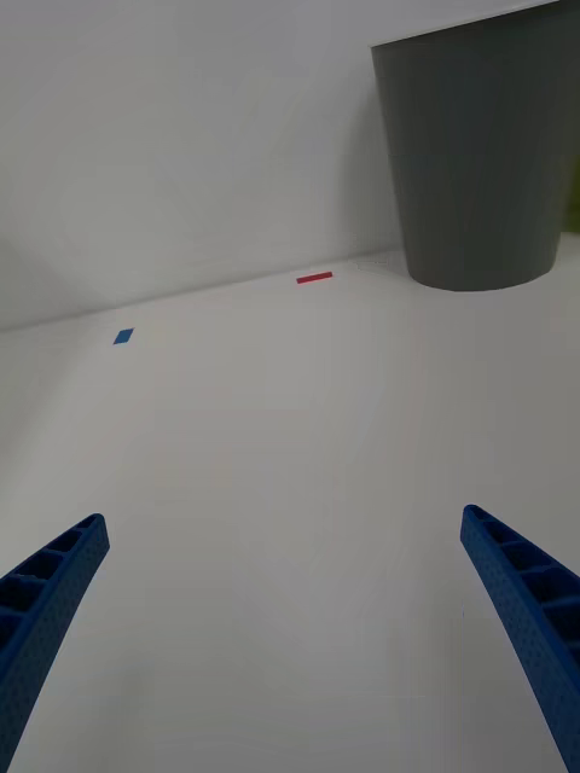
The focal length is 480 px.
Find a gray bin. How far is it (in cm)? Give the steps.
Position in the image: (476, 151)
Endpoints: (474, 22), (517, 284)
Size in the image = √((517 - 474)² + (284 - 22)²) = 266 px
Actual size ≈ 23.0 cm
Distance from the camera = focal length × actual size / size in the image = 480 × 23.0 / 266 = 41.5 cm
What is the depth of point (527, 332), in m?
0.405
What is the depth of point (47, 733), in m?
0.211
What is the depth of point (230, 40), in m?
0.493
